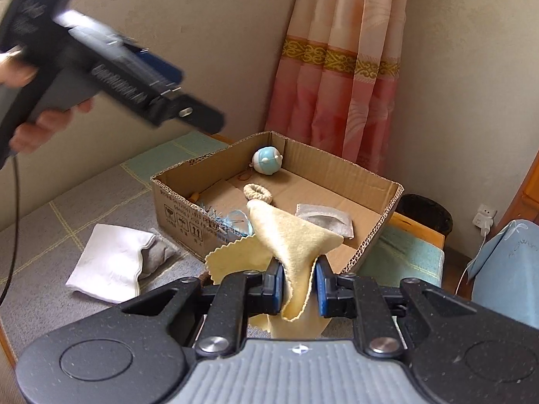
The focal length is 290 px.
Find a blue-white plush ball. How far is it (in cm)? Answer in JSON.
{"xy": [267, 158], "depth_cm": 46.3}
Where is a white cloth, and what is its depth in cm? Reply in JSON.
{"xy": [108, 268], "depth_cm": 27.2}
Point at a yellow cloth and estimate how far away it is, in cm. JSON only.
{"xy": [285, 237], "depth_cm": 13.0}
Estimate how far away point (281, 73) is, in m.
0.813
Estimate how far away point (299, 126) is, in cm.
85.3
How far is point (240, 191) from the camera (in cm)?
43.3
